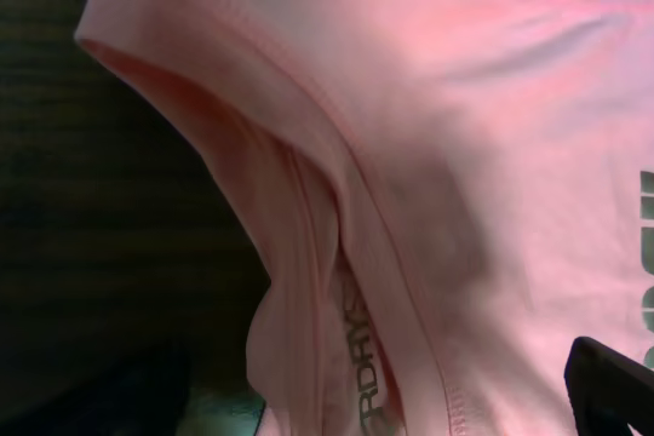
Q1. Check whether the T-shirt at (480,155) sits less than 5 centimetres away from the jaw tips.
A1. No

